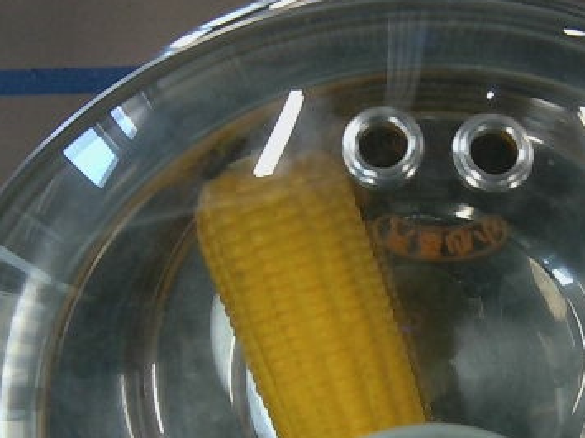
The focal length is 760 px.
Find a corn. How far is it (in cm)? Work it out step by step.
Location: (286, 243)
Endpoints: (236, 333), (386, 273)
Span in pixels = √((386 - 236)² + (333 - 273)²) = 162 px
True span ≈ 4.8 cm
Distance from the camera = focal length × true span / span in pixels = 760 × 4.8 / 162 = 22.5 cm
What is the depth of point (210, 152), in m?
0.189
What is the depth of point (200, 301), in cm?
23.1
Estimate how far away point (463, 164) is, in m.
0.229
